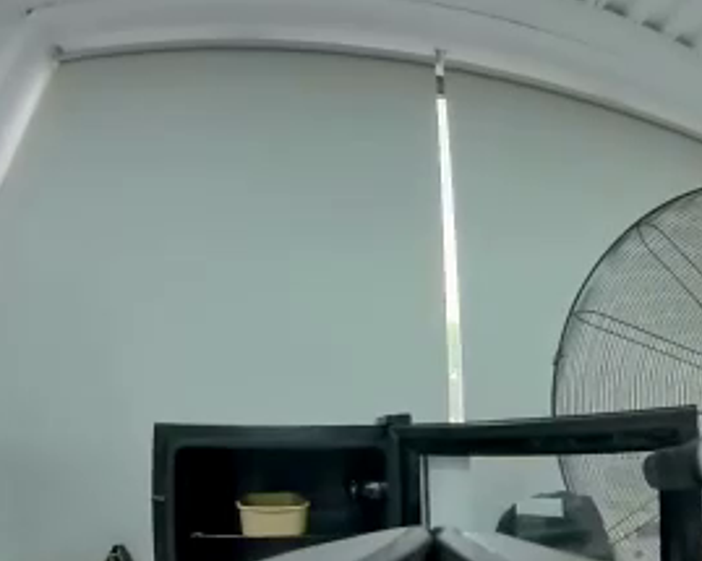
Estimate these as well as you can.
<question>Give the depth of the pale yellow container @ (272,515) relative to the camera.
Options: 3.4 feet | 12.9 feet | 6.7 feet | 1.8 feet</question>
<answer>1.8 feet</answer>
<question>What's the 3D distance the spot at pixel (116,322) to the pale yellow container @ (272,515)?
Options: 5.8 feet | 3.0 feet</question>
<answer>3.0 feet</answer>
<question>The spot at pixel (116,322) or the spot at pixel (570,40), which one's closer?
Options: the spot at pixel (116,322) | the spot at pixel (570,40)</question>
<answer>the spot at pixel (116,322)</answer>
<question>The spot at pixel (157,400) nearer to the lens than the spot at pixel (137,212)?
Options: No | Yes</question>
<answer>Yes</answer>
<question>How far from the camera would you say the spot at pixel (327,189) is?
Options: 0.5 feet | 4.5 feet | 2.2 feet | 1.0 feet</question>
<answer>4.5 feet</answer>
